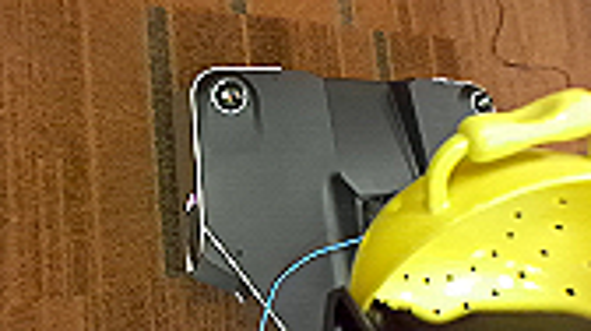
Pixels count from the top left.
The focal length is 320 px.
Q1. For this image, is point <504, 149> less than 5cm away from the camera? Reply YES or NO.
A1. NO

